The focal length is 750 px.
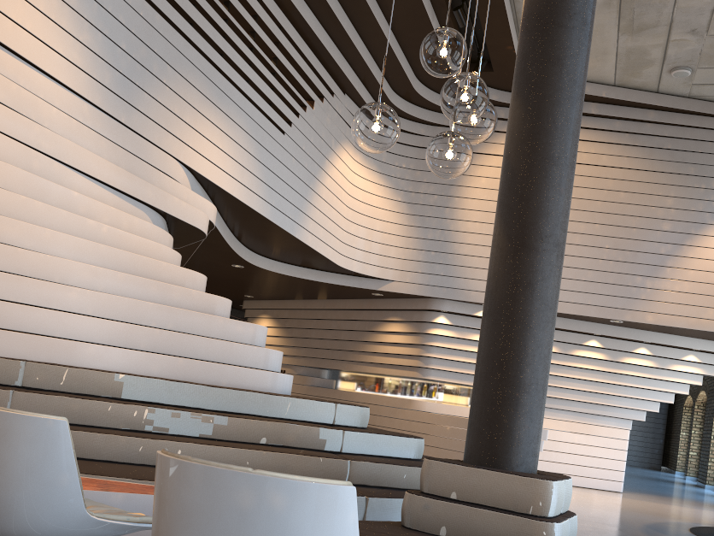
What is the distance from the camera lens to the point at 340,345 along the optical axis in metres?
13.7

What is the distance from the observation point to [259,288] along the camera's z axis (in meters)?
13.7

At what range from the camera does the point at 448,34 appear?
275 centimetres

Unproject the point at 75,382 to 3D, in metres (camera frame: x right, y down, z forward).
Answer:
(-1.78, 0.72, 4.66)

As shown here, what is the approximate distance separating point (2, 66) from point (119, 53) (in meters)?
1.25

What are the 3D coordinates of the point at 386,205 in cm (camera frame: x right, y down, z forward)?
(46, -96, 1204)

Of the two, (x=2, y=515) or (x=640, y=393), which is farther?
(x=640, y=393)

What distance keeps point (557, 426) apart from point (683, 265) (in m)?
3.28

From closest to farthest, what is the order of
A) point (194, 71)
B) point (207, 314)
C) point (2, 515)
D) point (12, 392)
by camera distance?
point (2, 515) → point (12, 392) → point (207, 314) → point (194, 71)

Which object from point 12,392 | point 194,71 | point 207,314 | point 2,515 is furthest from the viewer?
point 194,71

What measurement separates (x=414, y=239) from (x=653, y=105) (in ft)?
13.3

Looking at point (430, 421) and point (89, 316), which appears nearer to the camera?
point (89, 316)

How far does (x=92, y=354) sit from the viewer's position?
4.87m

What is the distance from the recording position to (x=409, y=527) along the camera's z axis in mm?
3622

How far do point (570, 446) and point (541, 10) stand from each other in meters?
10.0

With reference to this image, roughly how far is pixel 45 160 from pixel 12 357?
4.88ft

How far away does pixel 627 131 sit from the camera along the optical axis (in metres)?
12.0

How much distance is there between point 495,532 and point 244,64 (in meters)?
6.01

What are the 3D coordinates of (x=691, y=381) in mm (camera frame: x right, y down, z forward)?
(5604, 1911, 12686)

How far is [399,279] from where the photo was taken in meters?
11.9

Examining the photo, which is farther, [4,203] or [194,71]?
[194,71]

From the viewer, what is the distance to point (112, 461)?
14.3 feet

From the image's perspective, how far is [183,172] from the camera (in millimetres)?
7109
